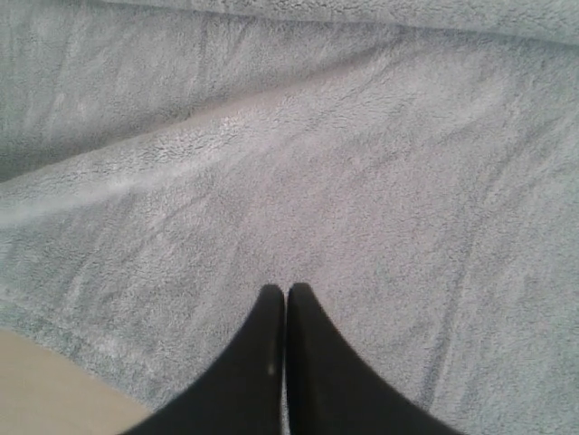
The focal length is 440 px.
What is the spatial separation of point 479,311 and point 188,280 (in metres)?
0.161

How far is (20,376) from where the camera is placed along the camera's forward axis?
0.291 meters

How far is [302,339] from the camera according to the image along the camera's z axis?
0.088 m

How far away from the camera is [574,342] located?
21.1cm

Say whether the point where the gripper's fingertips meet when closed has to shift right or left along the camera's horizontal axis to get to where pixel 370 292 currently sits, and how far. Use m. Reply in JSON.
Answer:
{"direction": "right", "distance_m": 0.044}

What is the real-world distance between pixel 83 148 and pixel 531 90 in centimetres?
26.6

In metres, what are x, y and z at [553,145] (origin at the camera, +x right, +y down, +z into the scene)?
(0.131, -0.026, 0.223)

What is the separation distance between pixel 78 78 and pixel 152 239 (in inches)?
4.80

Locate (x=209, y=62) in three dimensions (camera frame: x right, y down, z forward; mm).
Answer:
(-49, -84, 279)

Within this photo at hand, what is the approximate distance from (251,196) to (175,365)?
10.9cm

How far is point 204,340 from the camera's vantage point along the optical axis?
26.1 cm

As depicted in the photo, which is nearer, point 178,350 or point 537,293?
point 537,293

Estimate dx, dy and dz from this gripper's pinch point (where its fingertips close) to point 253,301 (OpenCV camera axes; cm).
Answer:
(-1.9, 2.7, 13.8)

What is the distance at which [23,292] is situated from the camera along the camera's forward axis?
0.292 m

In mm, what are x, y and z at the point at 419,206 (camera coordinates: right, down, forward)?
(70, 4, 237)

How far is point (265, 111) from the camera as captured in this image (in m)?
0.258

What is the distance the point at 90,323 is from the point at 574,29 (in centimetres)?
31.6

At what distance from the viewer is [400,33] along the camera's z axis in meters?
0.250

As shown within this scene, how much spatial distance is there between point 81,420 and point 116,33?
0.809 feet

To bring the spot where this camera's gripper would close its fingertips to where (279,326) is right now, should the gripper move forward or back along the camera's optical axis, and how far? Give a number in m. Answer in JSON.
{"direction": "back", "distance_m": 0.027}

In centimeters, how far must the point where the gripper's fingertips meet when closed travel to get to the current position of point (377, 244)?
13.0

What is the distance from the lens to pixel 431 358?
0.226 meters

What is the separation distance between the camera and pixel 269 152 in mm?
253
